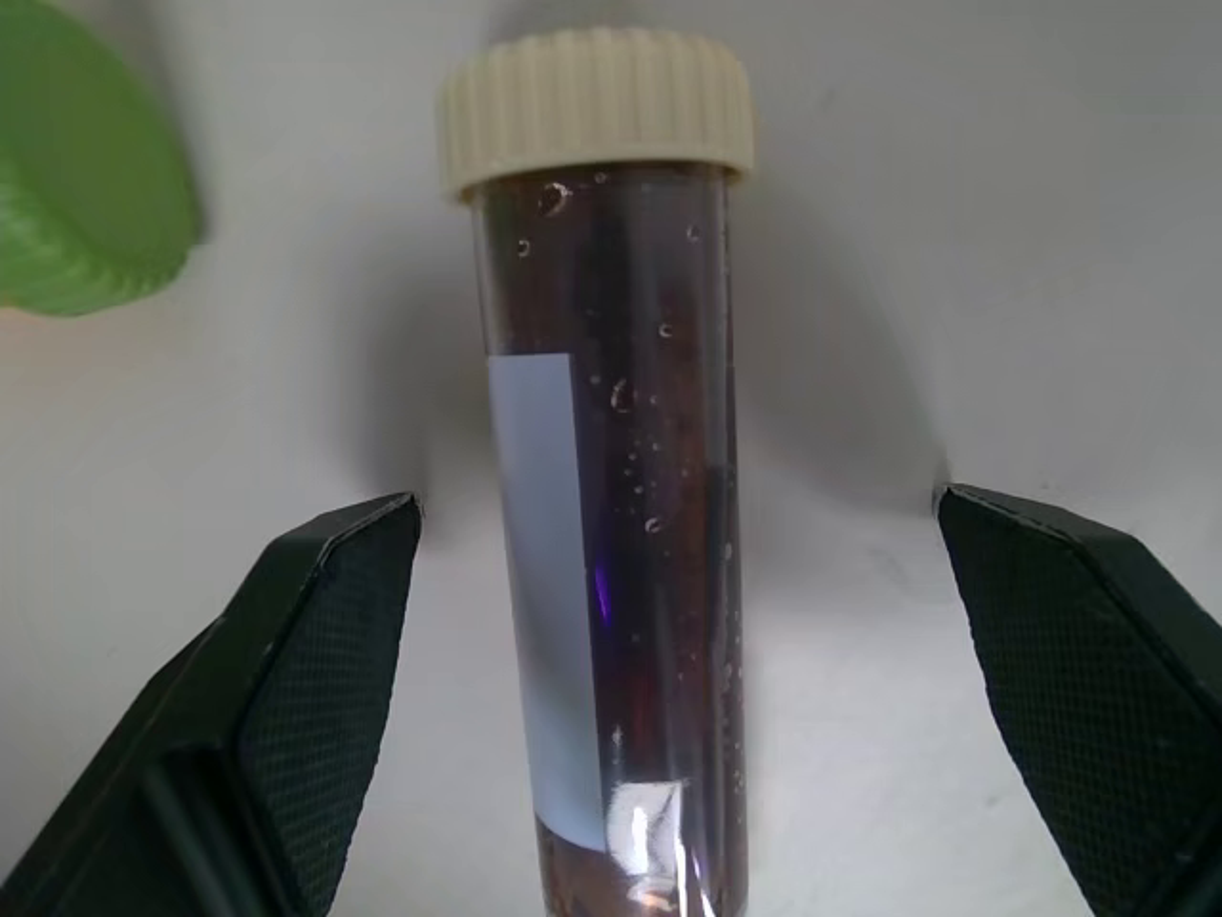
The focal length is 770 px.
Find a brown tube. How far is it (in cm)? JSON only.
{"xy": [611, 535], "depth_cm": 8.1}
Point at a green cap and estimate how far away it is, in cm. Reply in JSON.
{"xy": [77, 172], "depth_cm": 8.4}
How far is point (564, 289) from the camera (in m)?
0.08
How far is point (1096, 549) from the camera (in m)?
0.07
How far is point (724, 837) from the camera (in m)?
0.09
